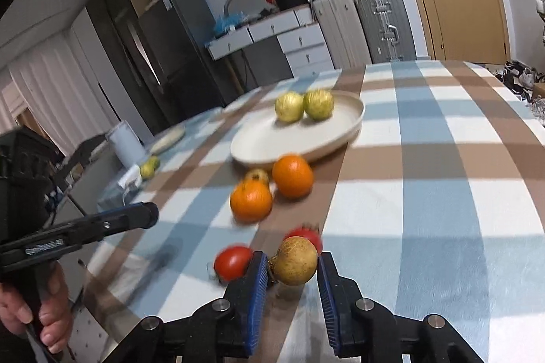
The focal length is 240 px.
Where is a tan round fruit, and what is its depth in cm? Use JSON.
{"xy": [294, 261], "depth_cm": 11.7}
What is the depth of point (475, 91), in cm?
28.6
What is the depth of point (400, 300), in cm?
13.3
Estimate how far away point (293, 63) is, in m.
1.72
